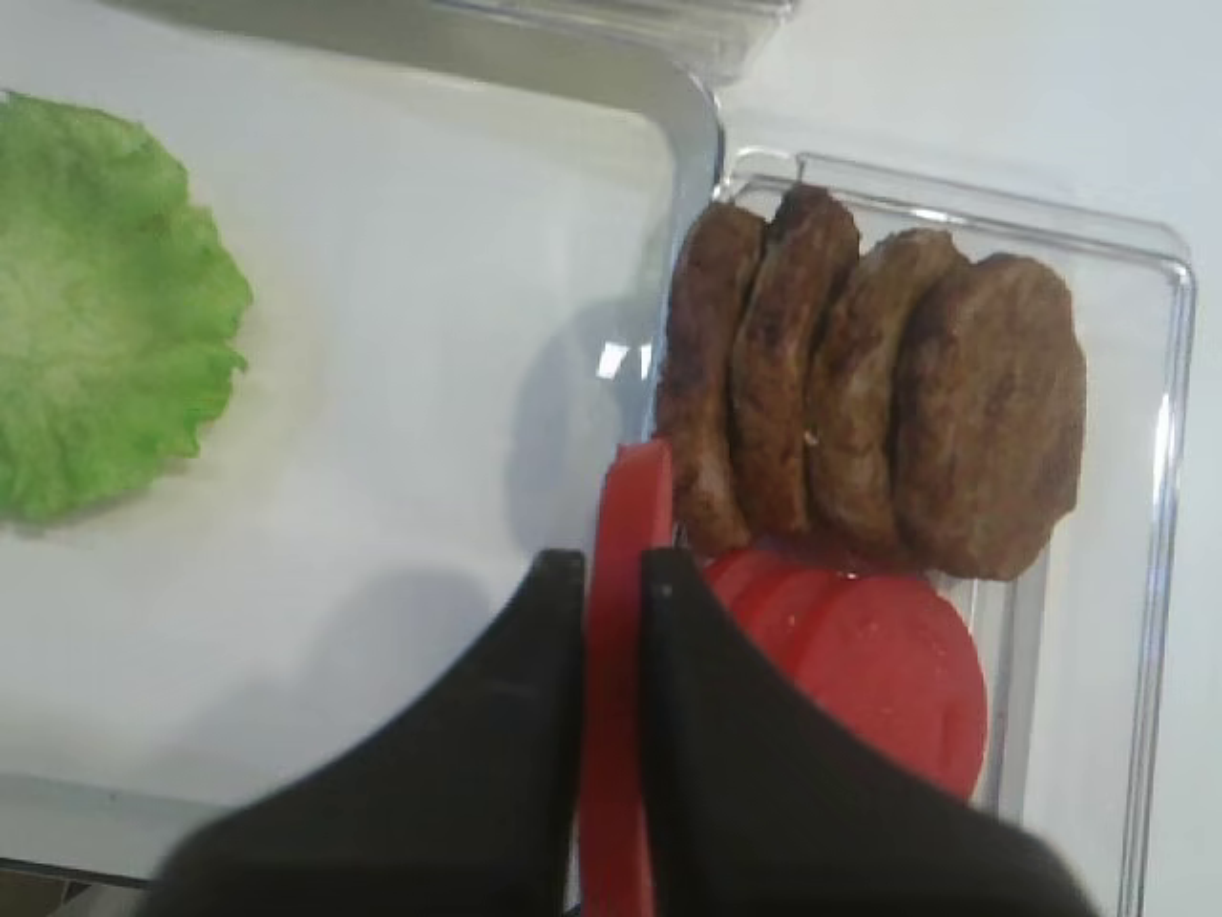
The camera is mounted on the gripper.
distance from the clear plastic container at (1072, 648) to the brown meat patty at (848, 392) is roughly 135 mm
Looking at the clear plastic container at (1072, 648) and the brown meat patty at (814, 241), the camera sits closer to the brown meat patty.
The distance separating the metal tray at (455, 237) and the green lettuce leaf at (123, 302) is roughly 96 mm.
